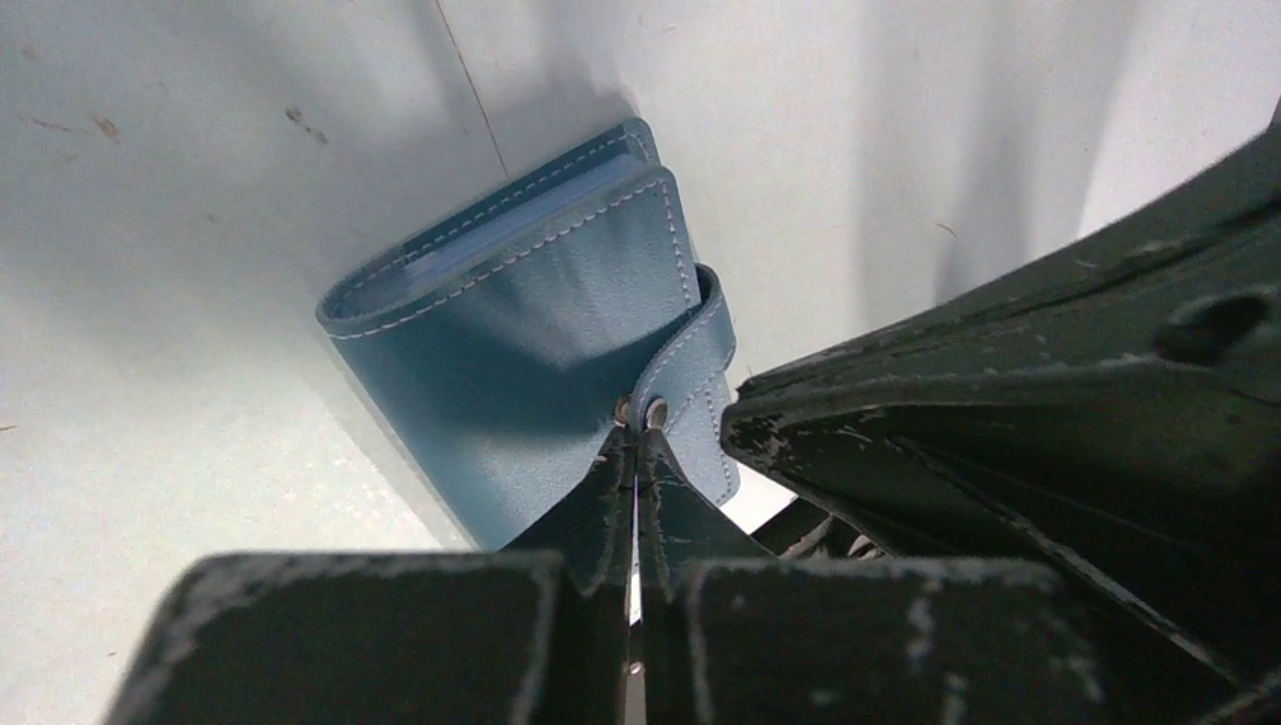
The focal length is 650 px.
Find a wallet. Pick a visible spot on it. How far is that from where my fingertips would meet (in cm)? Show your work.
Where the fingertips would meet: at (638, 447), depth ~ 14.9 cm
Wallet: at (540, 310), depth ~ 12.5 cm
Ahead = object depth - fingertip depth = 12.5 - 14.9 = -2.4 cm
Right of the fingertips ~ -1.9 cm
Down from the fingertips ~ -2.9 cm
Total distance = sqrt(ahead**2 + right**2 + down**2) = sqrt((-2.4)**2 + (-1.9)**2 + (-2.9)**2) = 4.2 cm
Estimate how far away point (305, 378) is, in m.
0.126
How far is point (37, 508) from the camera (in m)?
0.110
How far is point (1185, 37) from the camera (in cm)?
26.5
